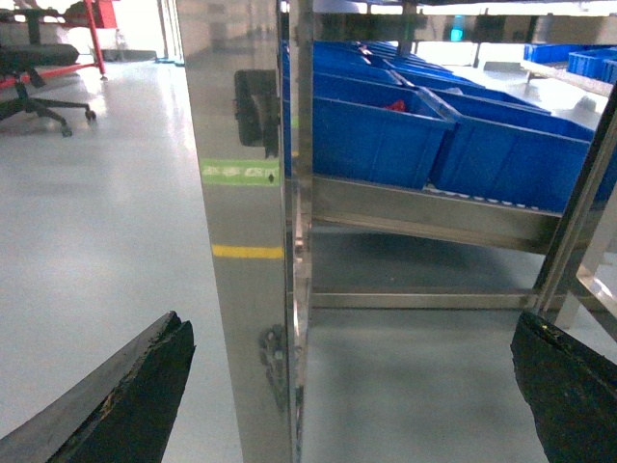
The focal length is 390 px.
**distance from camera to the spot at (175, 352) (centimetres)?**
about 9.0 centimetres

**Measure how far the spot at (175, 352) and the spot at (539, 366) are from each other. (Unit: centimetres)**
about 8.5 centimetres

**Say the depth of the spot at (556, 397). (Unit: centimetres)**
about 8.4 centimetres

